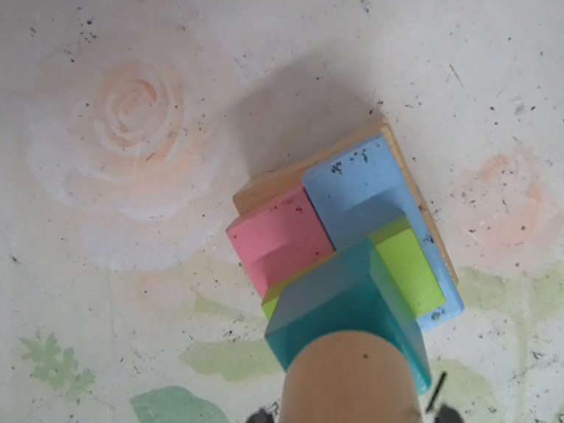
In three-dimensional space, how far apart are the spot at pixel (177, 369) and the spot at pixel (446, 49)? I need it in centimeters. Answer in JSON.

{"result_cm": 17}

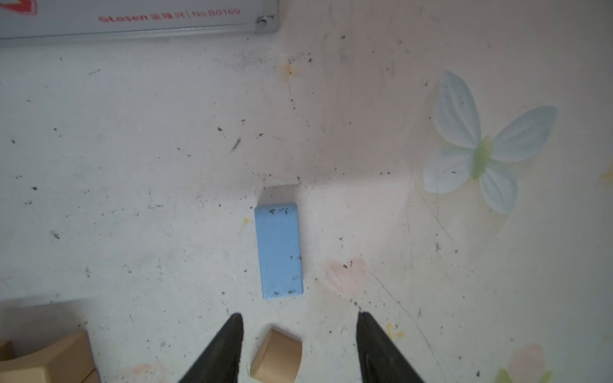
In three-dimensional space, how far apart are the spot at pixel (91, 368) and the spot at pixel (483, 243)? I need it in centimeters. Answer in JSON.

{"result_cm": 31}

